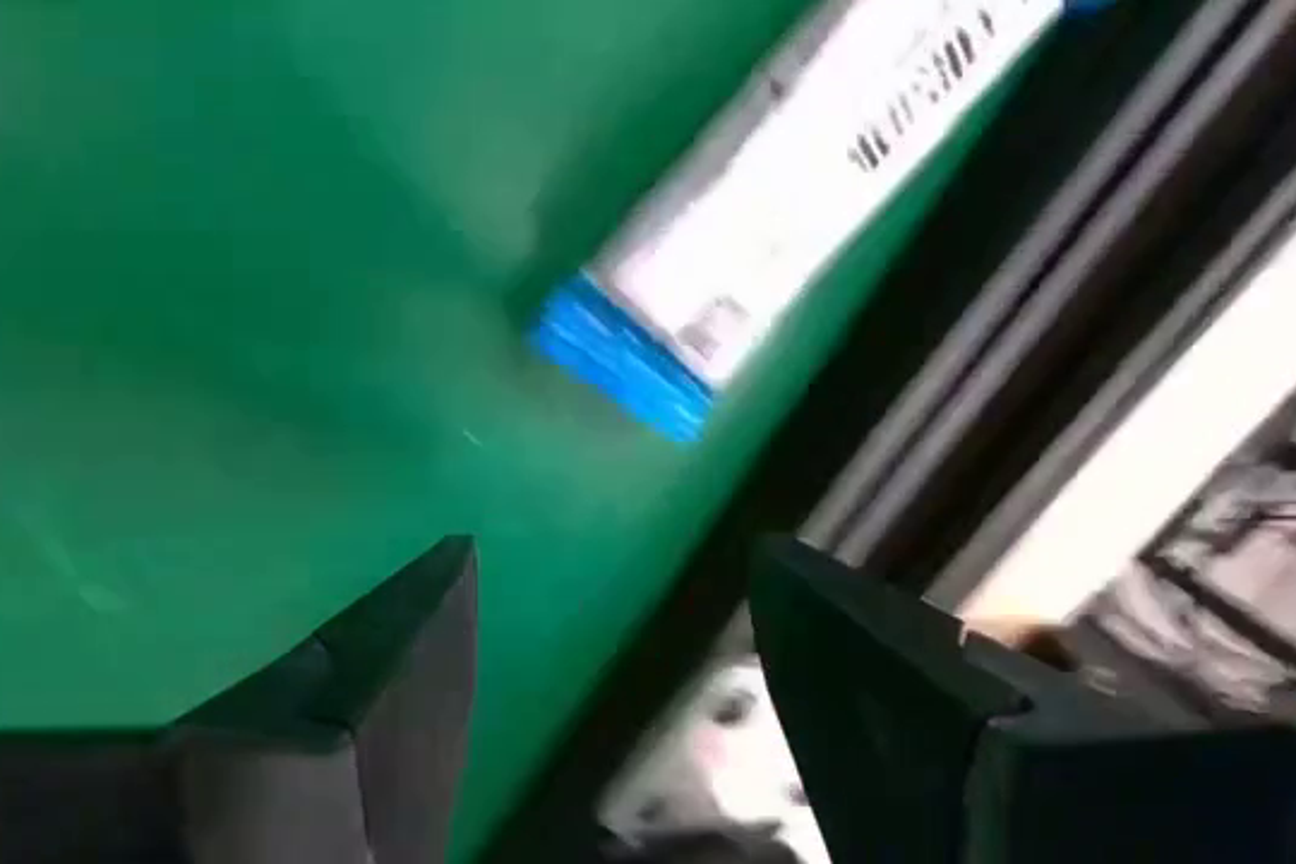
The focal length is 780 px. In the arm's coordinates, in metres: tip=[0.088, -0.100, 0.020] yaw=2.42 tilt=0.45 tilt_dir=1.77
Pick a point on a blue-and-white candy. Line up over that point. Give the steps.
Blue-and-white candy: pixel (781, 205)
Spot straight below the gripper: (555, 450)
Offset right in the picture ≈ 0.030 m
Offset up in the picture ≈ 0.041 m
Picture right, in the arm's axes = (cos(yaw), sin(yaw)) = (cos(2.42), sin(2.42)) = (-0.751, 0.661)
Picture up, in the arm's axes = (-sin(yaw), cos(yaw)) = (-0.661, -0.751)
Move = offset right × picture right + offset up × picture up = 0.030 × (-0.751, 0.661) + 0.041 × (-0.661, -0.751) = (-0.050, -0.011) m
Target = tip + move = (0.088, -0.100) + (-0.050, -0.011) = (0.038, -0.111) m
Distance to move = √((-0.050)² + (-0.011)²) = 0.051 m
Already lined up (within 0.02 m)? 0.051 ≥ 0.02, so no
